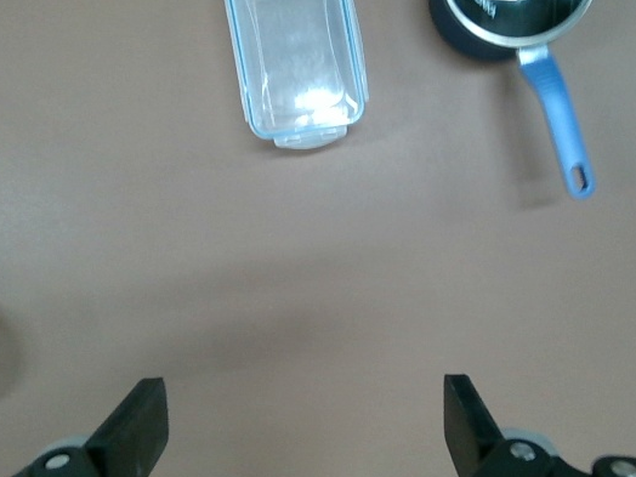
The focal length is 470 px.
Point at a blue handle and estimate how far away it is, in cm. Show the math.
Position in the image: (537, 62)
Opposite edges: (532, 48), (588, 195)
Span in the image = sqrt((588 - 532)**2 + (195 - 48)**2) = 157 px
Real span ~ 17.5 cm
Distance from the camera = focal length * real span / span in the image = 470 * 17.5 / 157 = 52.4 cm
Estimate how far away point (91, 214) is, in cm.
59.8
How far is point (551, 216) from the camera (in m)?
0.596
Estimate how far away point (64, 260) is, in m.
0.601
